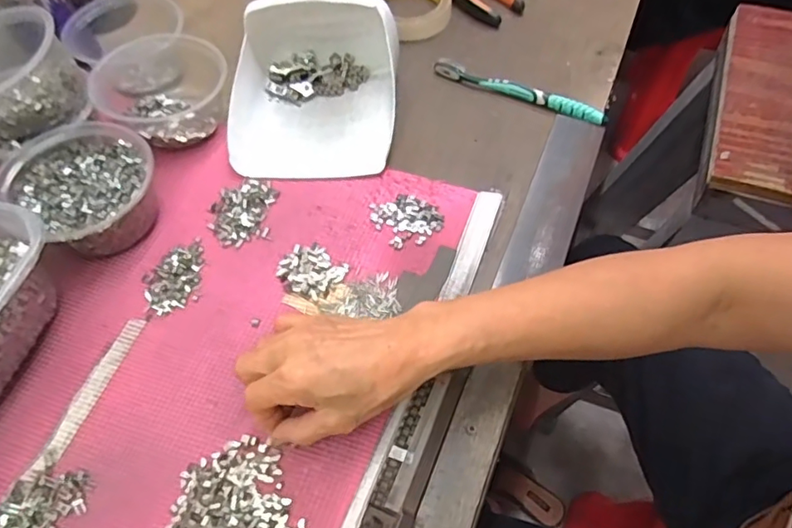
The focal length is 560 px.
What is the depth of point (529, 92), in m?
0.559
